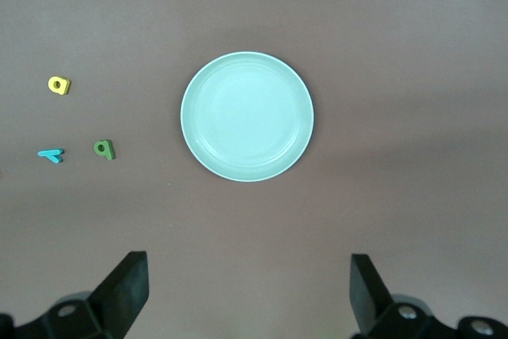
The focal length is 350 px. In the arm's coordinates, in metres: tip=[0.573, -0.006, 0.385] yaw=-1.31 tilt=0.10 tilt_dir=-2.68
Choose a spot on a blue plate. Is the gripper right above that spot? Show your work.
Blue plate: at (248, 114)
Going straight down, the gripper lands at: (260, 121)
Offset right in the image ~ -0.019 m
Offset up in the image ~ 0.010 m
Image right, in the arm's axes = (cos(yaw), sin(yaw)) = (cos(-1.31), sin(-1.31)) = (0.258, -0.966)
Image up, in the arm's axes = (-sin(yaw), cos(yaw)) = (0.966, 0.258)
Move = offset right * image right + offset up * image up = -0.019 * (0.258, -0.966) + 0.010 * (0.966, 0.258) = (0.005, 0.021) m
Goal = tip + move = (0.573, -0.006) + (0.005, 0.021) = (0.578, 0.015) m
Length of the move = sqrt(0.005**2 + 0.021**2) = 0.022 m
Lined up (within 0.02 m)? 0.022 >= 0.02, so no
